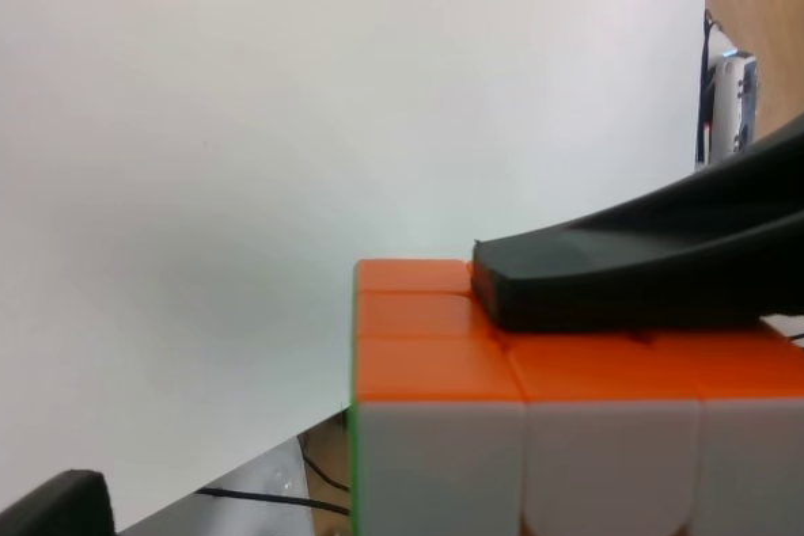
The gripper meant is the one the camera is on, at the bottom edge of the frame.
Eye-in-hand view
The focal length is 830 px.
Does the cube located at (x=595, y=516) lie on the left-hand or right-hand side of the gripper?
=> Right
